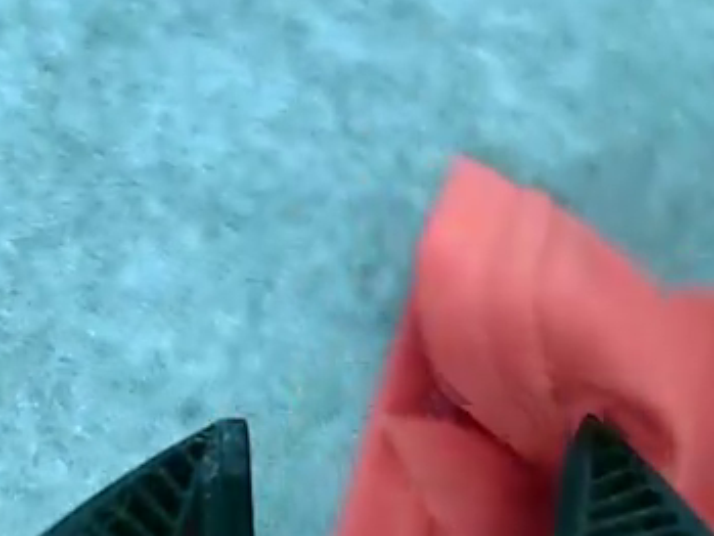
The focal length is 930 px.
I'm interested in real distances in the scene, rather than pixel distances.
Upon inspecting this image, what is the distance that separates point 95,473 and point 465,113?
0.089 metres

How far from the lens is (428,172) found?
158mm

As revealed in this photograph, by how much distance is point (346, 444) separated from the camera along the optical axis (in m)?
0.168

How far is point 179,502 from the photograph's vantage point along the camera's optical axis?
4.46 inches

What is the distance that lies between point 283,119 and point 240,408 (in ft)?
0.168

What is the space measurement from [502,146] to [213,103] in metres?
0.049

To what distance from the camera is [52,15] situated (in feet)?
0.464

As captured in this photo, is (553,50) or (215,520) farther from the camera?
(553,50)

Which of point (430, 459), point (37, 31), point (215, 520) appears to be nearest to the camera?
point (215, 520)

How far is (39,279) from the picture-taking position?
15.2 cm

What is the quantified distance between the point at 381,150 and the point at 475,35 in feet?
0.077

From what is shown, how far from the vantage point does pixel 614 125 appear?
0.527 ft

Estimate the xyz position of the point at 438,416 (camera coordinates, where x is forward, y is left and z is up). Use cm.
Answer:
(16.5, -1.4, -2.6)

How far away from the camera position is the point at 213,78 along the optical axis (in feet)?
0.486

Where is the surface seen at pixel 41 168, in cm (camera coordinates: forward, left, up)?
(14.7, 5.1, 1.6)

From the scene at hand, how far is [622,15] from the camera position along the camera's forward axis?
0.156 metres

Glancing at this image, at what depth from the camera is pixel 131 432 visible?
161 millimetres

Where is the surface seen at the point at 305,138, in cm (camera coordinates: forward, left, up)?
(15.3, 0.8, 2.1)

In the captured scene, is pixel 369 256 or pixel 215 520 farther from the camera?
pixel 369 256

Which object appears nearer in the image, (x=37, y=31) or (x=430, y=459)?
(x=37, y=31)

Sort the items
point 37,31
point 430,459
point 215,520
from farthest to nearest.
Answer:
point 430,459 > point 37,31 > point 215,520

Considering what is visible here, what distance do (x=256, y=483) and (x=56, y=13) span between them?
0.087 meters
